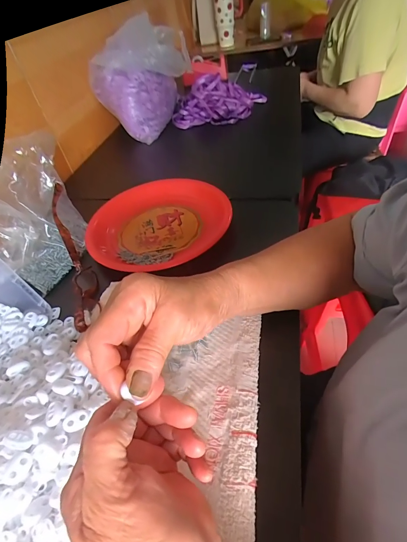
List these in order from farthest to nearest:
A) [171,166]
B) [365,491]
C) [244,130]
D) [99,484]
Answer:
[171,166], [244,130], [365,491], [99,484]

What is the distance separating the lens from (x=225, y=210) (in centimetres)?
47.6

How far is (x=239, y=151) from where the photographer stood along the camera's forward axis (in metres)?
0.859

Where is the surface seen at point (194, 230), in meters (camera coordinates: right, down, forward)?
(-0.014, -0.065, 0.482)

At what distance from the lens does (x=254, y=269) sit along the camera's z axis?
293 mm

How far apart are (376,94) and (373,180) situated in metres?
0.278

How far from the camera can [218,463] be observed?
0.833 feet

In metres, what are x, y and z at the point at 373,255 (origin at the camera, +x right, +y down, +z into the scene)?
(0.163, -0.015, 0.292)

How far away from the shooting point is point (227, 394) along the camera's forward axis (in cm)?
29.0

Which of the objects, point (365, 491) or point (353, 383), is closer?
point (365, 491)

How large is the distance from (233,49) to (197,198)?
4.111 feet

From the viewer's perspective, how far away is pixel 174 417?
0.704 ft

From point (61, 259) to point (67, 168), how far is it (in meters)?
0.333

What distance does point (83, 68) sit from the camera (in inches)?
26.16

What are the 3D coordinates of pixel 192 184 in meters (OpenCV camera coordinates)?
(-0.019, -0.155, 0.546)

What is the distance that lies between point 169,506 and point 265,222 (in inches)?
18.66

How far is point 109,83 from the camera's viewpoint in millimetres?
693

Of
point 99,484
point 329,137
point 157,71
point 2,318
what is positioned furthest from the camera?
point 329,137

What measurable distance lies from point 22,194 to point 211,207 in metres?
0.275

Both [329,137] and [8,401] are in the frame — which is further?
[329,137]

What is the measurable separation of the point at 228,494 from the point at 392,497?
114mm

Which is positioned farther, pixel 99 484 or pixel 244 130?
pixel 244 130

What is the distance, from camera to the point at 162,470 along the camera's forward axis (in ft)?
0.702
